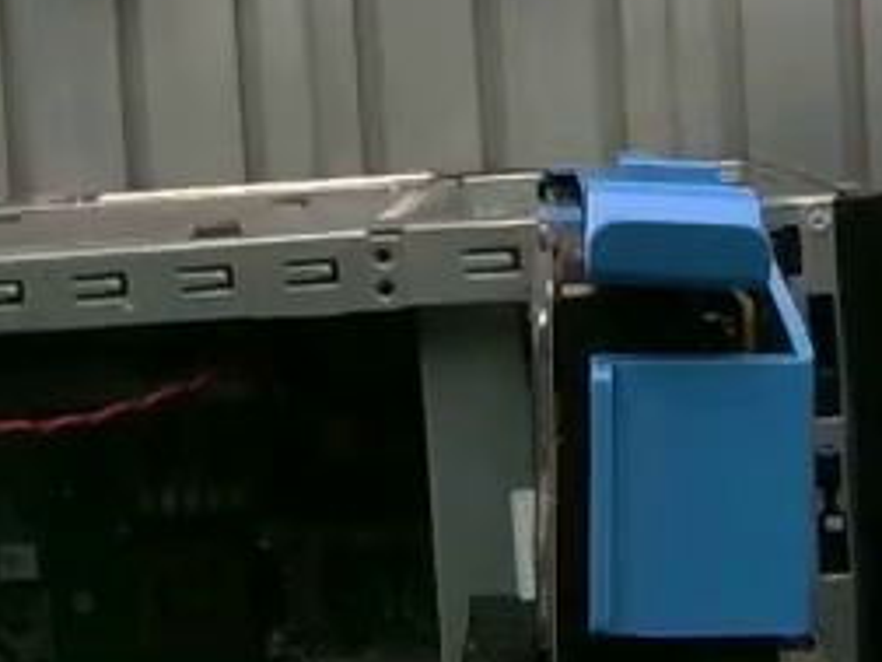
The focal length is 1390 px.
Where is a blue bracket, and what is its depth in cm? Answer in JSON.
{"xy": [705, 488], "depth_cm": 12.0}
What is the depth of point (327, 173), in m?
0.459
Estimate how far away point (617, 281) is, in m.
0.125
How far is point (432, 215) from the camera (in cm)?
31.9
